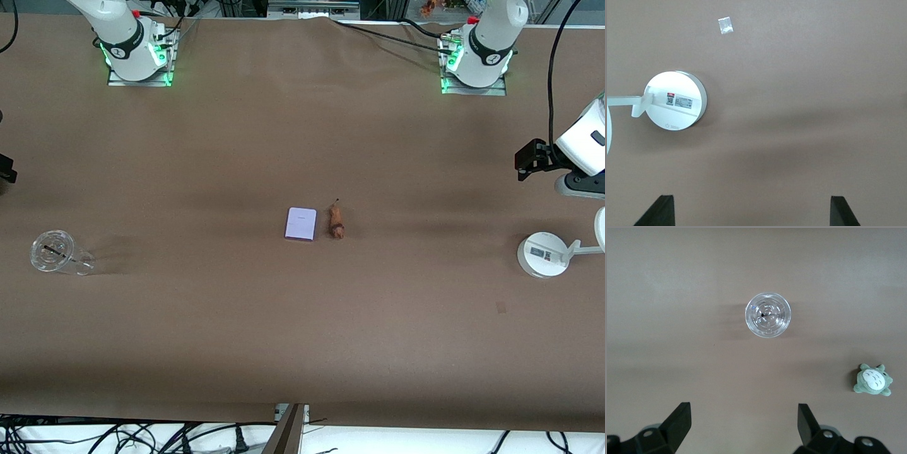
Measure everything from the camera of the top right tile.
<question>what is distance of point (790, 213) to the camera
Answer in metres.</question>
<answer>~0.582 m</answer>
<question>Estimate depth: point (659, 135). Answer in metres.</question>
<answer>~0.577 m</answer>
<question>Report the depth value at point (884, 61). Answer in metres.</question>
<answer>~0.505 m</answer>
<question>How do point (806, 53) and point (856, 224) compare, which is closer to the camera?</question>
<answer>Point (856, 224)</answer>
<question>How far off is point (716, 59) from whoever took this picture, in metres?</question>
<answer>~0.536 m</answer>
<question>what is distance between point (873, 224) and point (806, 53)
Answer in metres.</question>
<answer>~0.393 m</answer>
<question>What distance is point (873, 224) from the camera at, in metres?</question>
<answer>~0.569 m</answer>
